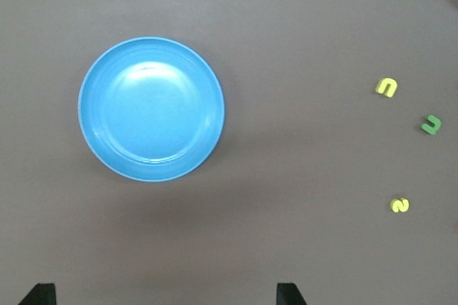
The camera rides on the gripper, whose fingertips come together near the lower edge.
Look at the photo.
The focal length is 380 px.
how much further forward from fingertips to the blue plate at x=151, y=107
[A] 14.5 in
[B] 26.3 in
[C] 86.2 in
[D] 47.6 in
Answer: A
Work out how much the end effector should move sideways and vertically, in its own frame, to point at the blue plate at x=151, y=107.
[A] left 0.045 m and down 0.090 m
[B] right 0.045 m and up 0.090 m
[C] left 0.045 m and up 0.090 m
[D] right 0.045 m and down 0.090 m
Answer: C
